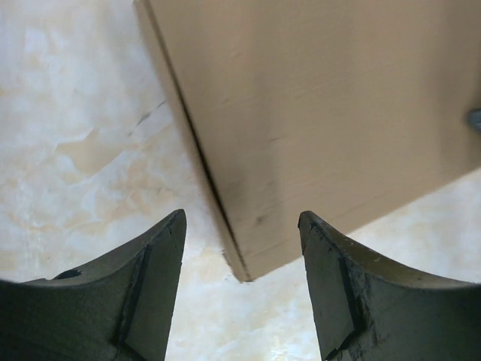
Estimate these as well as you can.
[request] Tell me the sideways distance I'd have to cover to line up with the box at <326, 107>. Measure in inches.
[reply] Right: 2.1 in
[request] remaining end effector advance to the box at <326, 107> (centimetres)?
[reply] Approximately 8.1 cm
